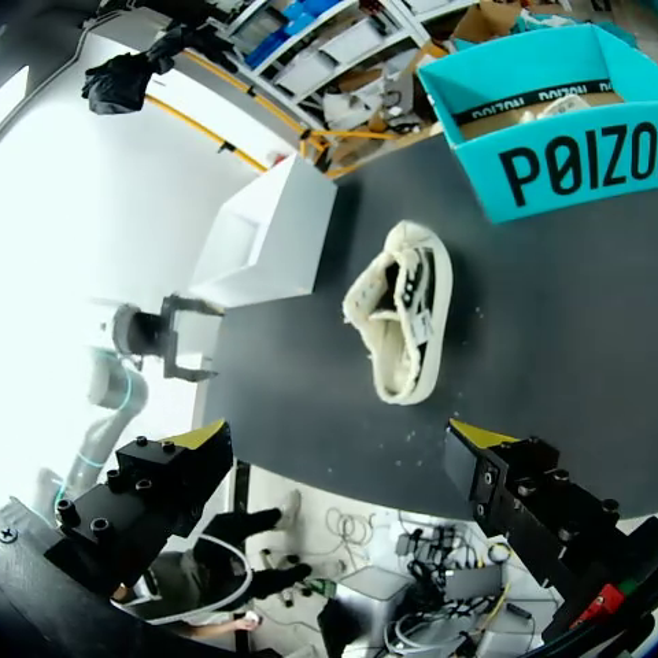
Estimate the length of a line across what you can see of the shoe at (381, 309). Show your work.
Physical size: about 13.4 cm
Endpoints: (343, 303), (446, 319)
Size in pixels = sqrt((446 - 343)^2 + (319 - 303)^2) = 104 px
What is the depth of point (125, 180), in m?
1.280
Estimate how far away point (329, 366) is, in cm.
49.2
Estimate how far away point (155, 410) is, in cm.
135.3
